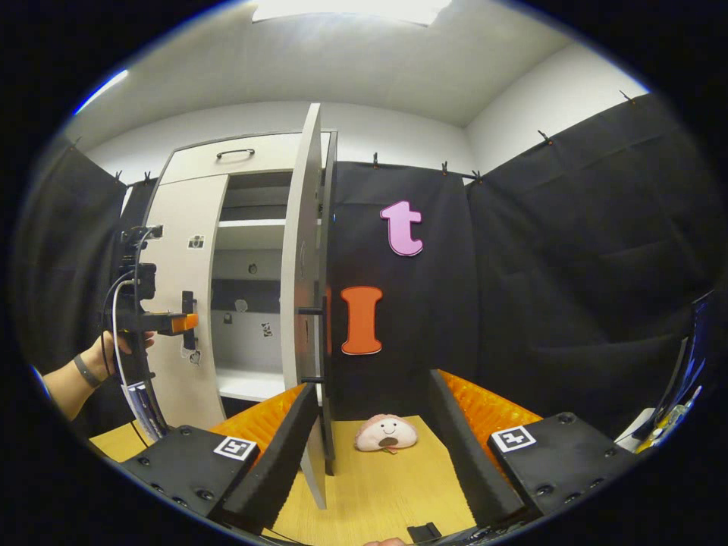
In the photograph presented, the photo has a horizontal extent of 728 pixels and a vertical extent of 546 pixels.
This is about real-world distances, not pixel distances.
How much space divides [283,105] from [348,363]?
2.490m

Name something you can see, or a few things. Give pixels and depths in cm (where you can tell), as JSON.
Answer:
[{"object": "plush toy", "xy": [387, 433], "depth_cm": 60.2}, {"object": "floor", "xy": [375, 492]}]

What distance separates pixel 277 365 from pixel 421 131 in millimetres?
2326

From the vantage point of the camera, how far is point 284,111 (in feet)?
5.579

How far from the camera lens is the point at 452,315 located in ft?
3.071

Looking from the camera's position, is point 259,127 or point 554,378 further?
point 259,127

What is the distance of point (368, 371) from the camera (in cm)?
91.2

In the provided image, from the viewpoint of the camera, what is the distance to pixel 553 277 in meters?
0.647

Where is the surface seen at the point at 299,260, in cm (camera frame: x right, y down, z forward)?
(-7.5, -1.7, 27.4)

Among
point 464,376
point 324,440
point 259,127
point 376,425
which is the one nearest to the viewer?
point 324,440

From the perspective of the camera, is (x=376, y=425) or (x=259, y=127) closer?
(x=376, y=425)

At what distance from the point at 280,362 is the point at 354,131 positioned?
6.666 feet

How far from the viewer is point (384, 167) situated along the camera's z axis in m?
1.089

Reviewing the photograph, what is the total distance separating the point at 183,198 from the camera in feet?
1.544

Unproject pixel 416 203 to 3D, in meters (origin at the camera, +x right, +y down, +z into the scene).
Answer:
(0.233, -0.351, 1.026)

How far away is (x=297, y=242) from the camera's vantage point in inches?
9.93

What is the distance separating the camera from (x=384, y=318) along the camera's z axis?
93.8 cm

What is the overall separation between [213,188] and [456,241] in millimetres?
930
